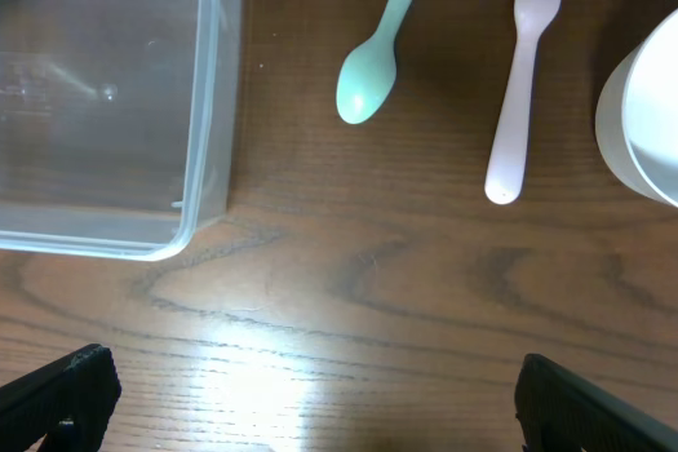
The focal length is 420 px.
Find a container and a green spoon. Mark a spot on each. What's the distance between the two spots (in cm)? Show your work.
Container: at (69, 98), depth ≈ 28.1 cm
Green spoon: at (369, 66), depth ≈ 25.5 cm
Offset across the image ≈ 19.9 cm
Depth offset = 28.1 - 25.5 = 2.6 cm
Straight-line distance = √(offset across the image² + depth offset²) = √(19.9² + 2.6²) = 20.1 cm
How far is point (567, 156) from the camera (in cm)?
26.1
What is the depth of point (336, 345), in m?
0.282
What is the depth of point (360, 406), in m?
0.285
